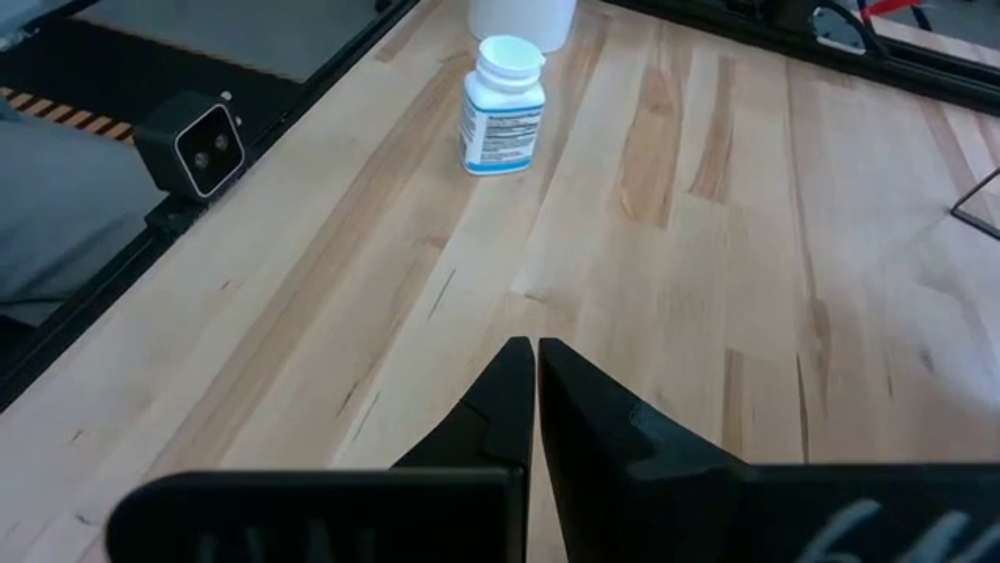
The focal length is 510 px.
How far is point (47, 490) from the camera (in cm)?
22.2
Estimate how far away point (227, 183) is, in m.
0.319
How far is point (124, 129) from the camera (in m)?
1.581
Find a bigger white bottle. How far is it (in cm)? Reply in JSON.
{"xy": [516, 22], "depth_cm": 45.6}
